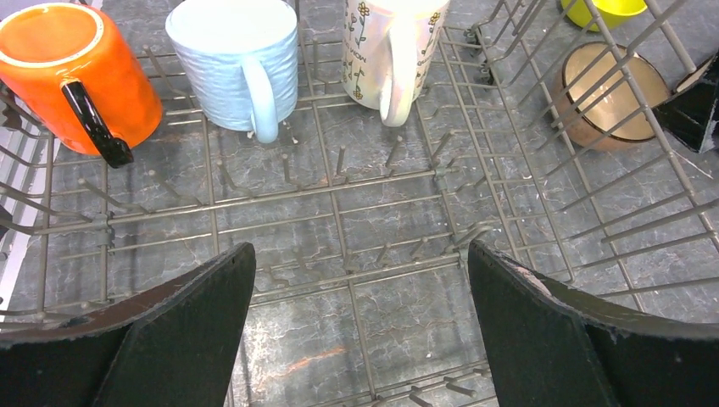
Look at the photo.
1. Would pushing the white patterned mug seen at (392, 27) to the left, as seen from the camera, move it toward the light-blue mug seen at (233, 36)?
Yes.
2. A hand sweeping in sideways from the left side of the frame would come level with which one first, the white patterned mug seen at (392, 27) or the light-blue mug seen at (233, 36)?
The light-blue mug.
